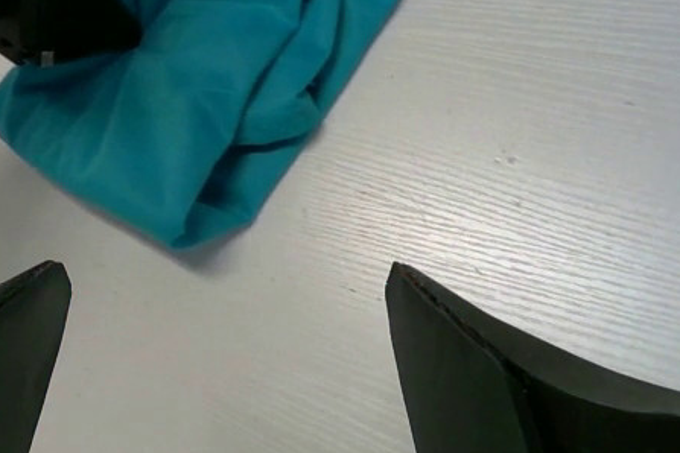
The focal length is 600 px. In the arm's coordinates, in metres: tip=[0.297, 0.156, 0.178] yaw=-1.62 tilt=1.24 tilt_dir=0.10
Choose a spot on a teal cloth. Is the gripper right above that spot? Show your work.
Teal cloth: pixel (175, 134)
Where the gripper would land: (370, 346)
Offset right in the picture ≈ -0.092 m
Offset up in the picture ≈ 0.113 m
Picture right, in the arm's axes = (cos(yaw), sin(yaw)) = (cos(-1.62), sin(-1.62)) = (-0.049, -0.999)
Picture up, in the arm's axes = (-sin(yaw), cos(yaw)) = (0.999, -0.049)
Move = offset right * picture right + offset up * picture up = -0.092 * (-0.049, -0.999) + 0.113 * (0.999, -0.049) = (0.117, 0.086) m
Target = tip + move = (0.297, 0.156) + (0.117, 0.086) = (0.414, 0.242) m
Length of the move = sqrt(0.117^2 + 0.086^2) = 0.145 m
Lined up (within 0.02 m)? 0.145 >= 0.02, so no
